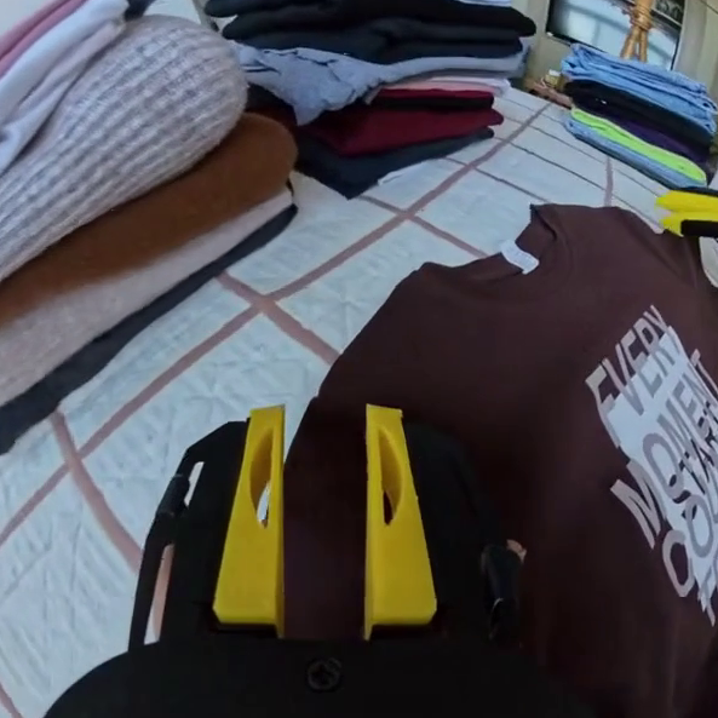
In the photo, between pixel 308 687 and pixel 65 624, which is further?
pixel 65 624

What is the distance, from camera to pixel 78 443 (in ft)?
0.671

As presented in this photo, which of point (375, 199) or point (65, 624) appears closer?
point (65, 624)

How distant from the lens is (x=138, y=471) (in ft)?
0.651

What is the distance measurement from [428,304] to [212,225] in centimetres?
19.3

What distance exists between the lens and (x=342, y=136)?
37.7 centimetres

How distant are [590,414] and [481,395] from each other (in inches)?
3.61

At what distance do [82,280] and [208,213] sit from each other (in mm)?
114

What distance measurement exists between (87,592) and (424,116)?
24.12 inches

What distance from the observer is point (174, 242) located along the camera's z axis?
241 mm

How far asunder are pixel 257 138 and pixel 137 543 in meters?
0.339

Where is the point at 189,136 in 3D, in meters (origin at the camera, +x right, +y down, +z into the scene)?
(-0.110, -0.162, 0.195)

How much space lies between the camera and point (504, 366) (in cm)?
25.2

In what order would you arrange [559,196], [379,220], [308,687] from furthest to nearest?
[559,196]
[379,220]
[308,687]

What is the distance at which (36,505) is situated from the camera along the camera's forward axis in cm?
17.1

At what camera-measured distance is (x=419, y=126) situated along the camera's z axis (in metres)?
0.405

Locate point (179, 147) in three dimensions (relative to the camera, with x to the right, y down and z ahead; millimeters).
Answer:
(-117, -154, 195)

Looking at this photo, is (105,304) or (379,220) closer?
(105,304)

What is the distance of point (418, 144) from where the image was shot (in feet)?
1.409

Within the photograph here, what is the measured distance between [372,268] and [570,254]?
23.3cm

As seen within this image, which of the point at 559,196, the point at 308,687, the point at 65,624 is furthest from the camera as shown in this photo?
the point at 559,196

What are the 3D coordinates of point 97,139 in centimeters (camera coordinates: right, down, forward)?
(-14.7, -14.1, 14.4)

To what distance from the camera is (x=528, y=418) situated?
22.8 cm
